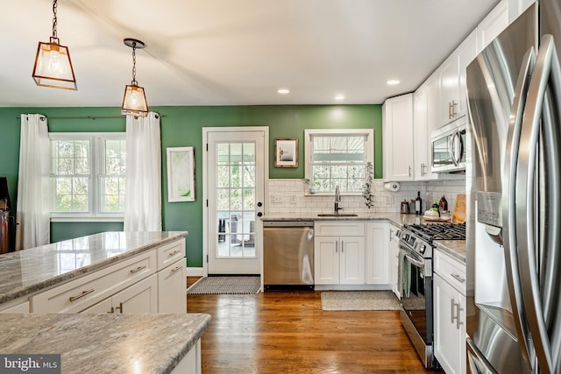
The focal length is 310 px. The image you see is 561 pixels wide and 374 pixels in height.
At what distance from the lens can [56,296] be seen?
1330 mm

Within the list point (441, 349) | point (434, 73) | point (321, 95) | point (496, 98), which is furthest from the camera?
point (321, 95)

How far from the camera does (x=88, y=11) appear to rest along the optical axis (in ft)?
6.76

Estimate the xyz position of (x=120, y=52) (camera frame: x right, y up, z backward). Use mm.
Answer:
(-1396, 1178, -2676)

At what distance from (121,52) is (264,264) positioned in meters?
2.67

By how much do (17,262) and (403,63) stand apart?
3.24 m

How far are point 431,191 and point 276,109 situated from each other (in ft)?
7.78

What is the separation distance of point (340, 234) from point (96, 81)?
3315 millimetres

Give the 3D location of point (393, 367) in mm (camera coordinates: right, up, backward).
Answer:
(793, -1271, -2158)

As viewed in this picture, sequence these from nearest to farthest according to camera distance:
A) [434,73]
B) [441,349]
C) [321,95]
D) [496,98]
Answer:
[496,98], [441,349], [434,73], [321,95]

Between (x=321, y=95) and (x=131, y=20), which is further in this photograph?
(x=321, y=95)

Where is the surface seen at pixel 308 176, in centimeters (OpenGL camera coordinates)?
(40, 15, -439)

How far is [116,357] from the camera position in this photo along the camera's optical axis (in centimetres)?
66

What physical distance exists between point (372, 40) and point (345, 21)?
392mm

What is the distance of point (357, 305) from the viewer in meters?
3.31

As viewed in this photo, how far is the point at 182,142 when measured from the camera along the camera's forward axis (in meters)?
4.52

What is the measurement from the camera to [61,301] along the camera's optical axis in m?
1.36

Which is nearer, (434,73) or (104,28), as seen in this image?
(104,28)

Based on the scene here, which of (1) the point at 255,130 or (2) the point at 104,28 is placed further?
(1) the point at 255,130

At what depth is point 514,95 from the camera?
856 mm

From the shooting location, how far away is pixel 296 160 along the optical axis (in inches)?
173

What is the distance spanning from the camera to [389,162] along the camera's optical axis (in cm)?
405

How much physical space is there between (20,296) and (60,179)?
416 cm
